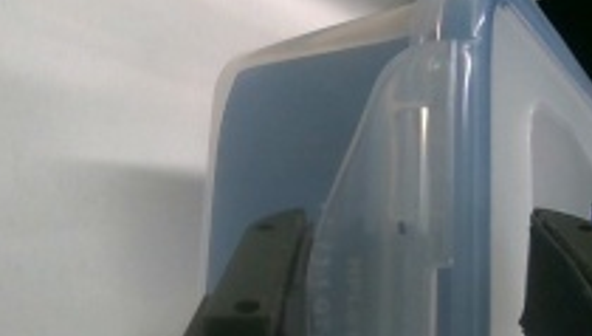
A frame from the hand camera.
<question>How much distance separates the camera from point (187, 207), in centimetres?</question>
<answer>Looking through the camera, point (187, 207) is about 18.6 cm away.</answer>
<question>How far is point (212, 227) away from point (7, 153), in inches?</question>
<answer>The distance of point (212, 227) from point (7, 153) is about 1.9 in.</answer>
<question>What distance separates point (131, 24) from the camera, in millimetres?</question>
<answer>The camera is separated from point (131, 24) by 194 mm.</answer>
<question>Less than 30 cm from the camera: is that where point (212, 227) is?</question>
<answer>Yes.</answer>
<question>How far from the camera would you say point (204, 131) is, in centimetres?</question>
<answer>The z-distance from the camera to point (204, 131) is 20.3 cm.</answer>
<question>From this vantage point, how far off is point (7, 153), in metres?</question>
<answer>From the lens, point (7, 153) is about 0.149 m away.</answer>
